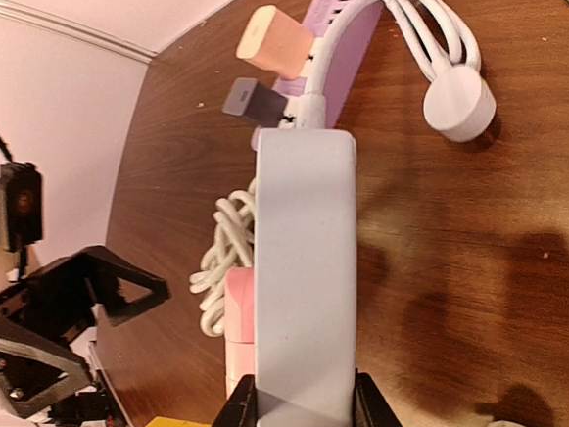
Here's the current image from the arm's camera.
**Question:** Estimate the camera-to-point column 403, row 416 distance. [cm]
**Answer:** Depth: 16.1 cm.

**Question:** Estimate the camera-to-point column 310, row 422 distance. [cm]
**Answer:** Depth: 7.5 cm.

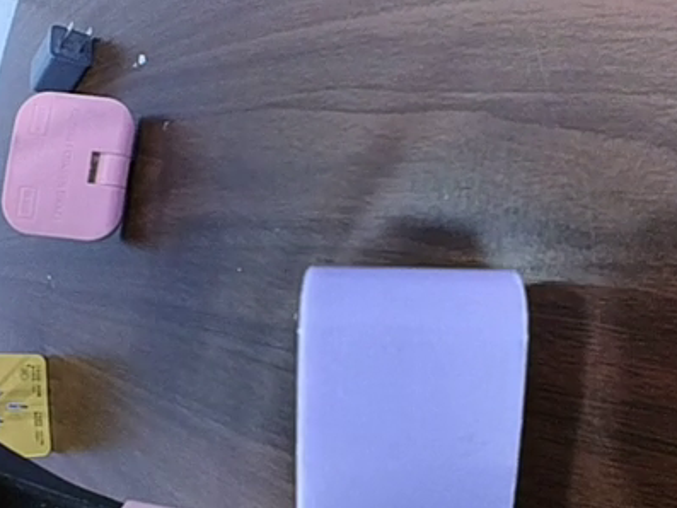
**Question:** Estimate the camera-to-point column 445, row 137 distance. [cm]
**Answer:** Depth: 14.4 cm.

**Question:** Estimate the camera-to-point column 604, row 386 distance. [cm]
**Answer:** Depth: 11.0 cm.

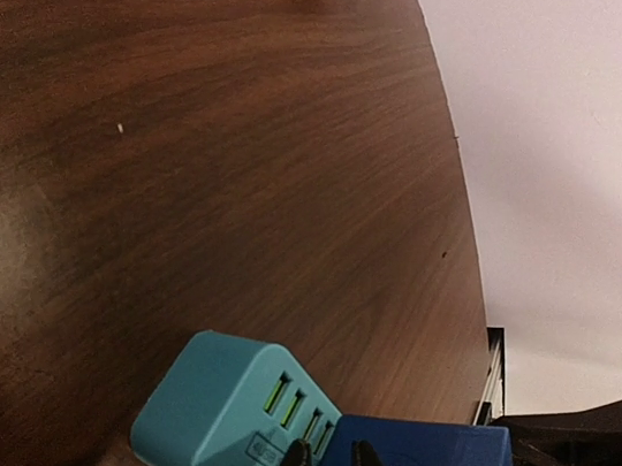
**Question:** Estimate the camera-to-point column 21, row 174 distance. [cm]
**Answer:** Depth: 7.8 cm.

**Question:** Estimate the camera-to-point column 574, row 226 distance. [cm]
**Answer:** Depth: 39.4 cm.

